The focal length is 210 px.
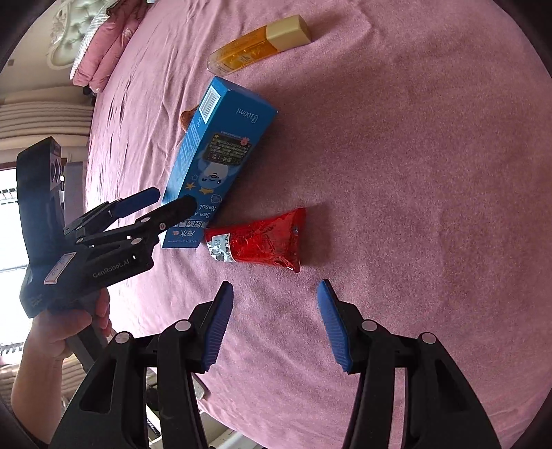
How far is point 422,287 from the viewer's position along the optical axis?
11.6 cm

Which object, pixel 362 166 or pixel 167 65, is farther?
pixel 167 65

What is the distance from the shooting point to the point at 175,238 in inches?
8.14

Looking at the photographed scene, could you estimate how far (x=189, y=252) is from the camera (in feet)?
0.85

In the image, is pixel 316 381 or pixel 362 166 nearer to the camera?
pixel 362 166

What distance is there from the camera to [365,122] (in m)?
0.13

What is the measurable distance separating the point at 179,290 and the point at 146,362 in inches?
9.65

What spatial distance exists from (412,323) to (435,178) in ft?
0.34

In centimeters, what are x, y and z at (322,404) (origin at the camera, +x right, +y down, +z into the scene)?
(5.2, 18.7, 16.9)

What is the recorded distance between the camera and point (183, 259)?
269 millimetres

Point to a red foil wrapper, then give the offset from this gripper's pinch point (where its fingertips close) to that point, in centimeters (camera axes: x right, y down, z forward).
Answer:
(259, 240), offset (-1.3, -3.0, 3.6)

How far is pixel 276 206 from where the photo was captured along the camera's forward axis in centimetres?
17.7

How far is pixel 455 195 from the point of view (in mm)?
98

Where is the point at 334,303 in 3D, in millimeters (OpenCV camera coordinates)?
(29, 34, 95)

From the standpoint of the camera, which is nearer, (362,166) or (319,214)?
(362,166)

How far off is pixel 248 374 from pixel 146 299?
29.0 centimetres

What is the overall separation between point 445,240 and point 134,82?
0.73 metres

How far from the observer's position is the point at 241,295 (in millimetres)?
213
